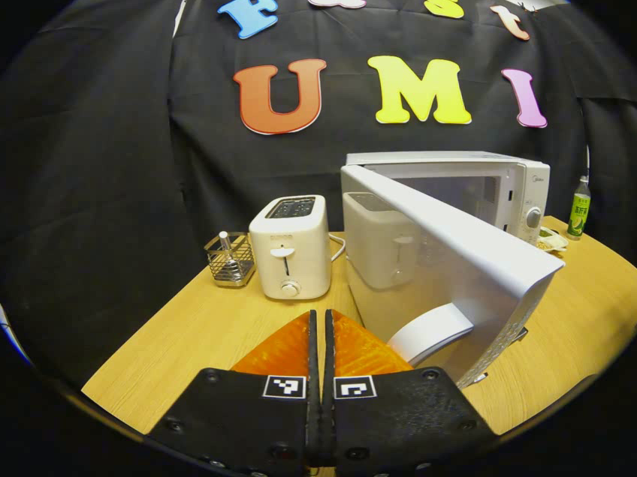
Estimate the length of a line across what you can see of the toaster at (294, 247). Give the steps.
Real size ≈ 12.6 cm
Opposite edges: (253, 251), (328, 245)
Size in the image = √((328 − 253)² + (251 − 245)²) = 75 px
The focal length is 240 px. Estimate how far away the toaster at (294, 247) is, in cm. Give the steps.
Depth = focal length × real size / size in the image = 240 × 12.6 / 75 = 40.3 cm
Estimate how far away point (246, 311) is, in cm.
37.9
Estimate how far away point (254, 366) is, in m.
0.078
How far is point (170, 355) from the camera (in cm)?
24.3
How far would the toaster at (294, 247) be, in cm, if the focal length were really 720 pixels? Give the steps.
Depth = focal length × real size / size in the image = 720 × 12.6 / 75 = 121.0 cm
